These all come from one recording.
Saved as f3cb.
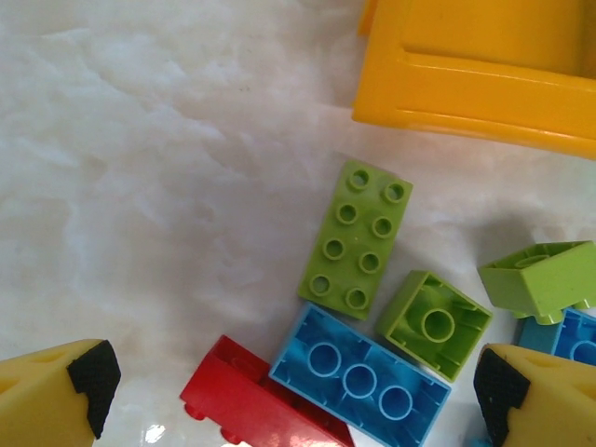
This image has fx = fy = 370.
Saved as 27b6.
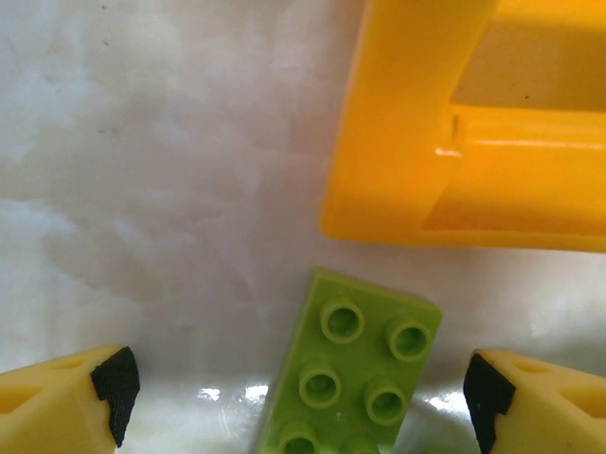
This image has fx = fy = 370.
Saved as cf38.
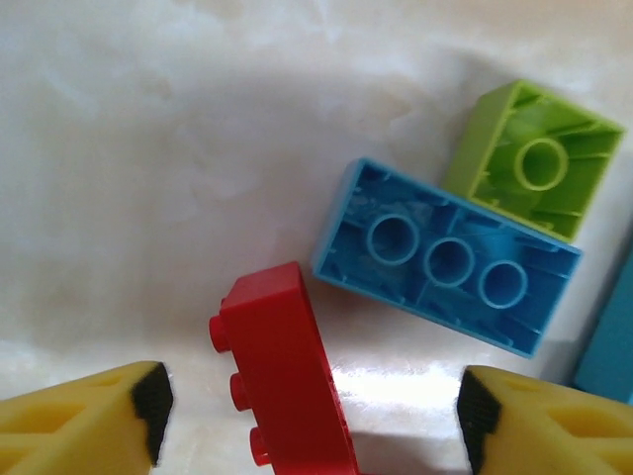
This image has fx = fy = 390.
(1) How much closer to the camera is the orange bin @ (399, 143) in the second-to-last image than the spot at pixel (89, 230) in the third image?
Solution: 69 millimetres
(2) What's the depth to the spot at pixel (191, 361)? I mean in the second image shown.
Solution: 96 millimetres
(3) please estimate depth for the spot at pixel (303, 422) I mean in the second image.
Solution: 87 millimetres
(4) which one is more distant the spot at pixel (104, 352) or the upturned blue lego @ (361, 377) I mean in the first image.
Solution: the upturned blue lego @ (361, 377)
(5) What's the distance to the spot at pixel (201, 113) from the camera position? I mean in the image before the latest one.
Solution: 88 millimetres
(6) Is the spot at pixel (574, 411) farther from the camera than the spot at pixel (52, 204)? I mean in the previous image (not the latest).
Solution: nope
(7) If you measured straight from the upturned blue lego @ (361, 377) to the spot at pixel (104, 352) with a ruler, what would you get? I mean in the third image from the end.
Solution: 96 millimetres
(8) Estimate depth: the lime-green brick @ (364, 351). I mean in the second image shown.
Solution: 85 millimetres
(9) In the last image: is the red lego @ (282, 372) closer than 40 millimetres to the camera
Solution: nope
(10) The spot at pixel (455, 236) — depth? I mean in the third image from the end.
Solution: 169 millimetres
